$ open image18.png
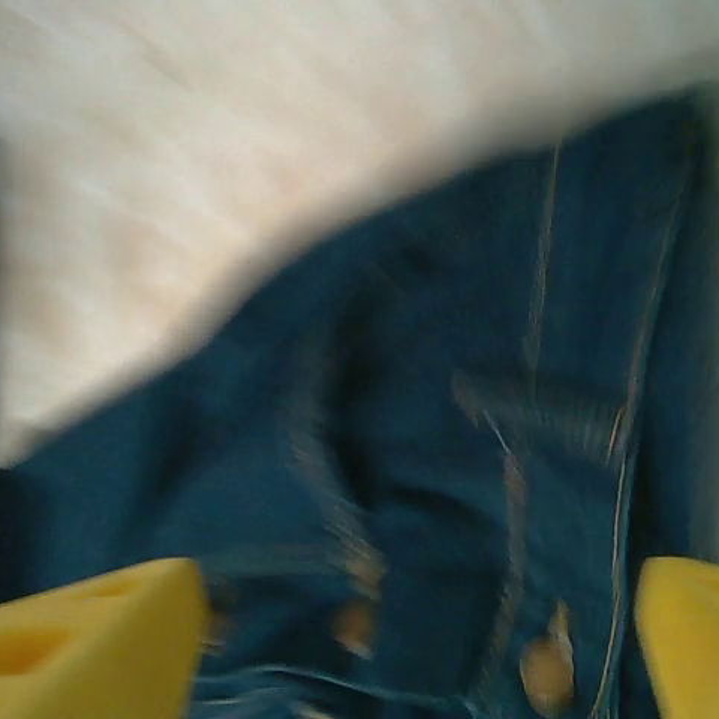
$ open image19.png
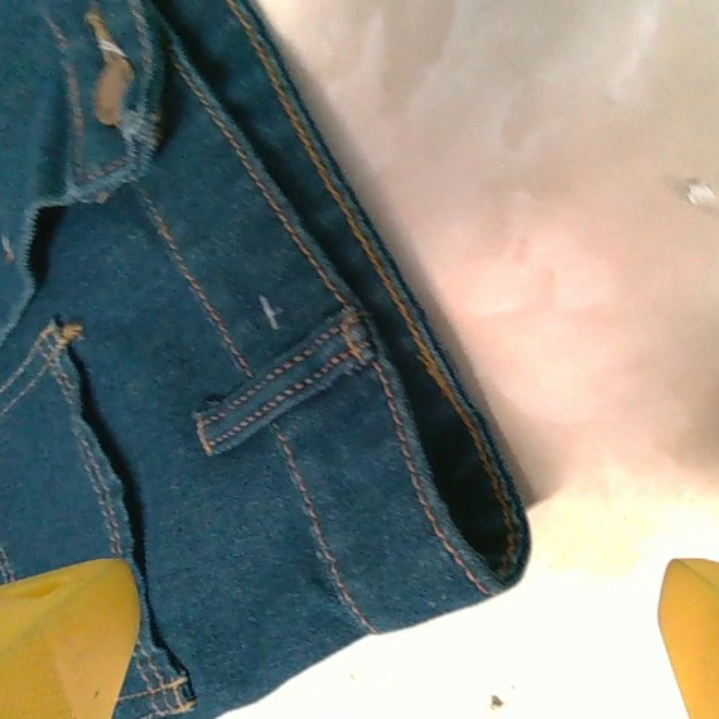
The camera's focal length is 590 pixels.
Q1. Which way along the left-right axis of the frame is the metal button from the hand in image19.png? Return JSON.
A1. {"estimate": "left"}

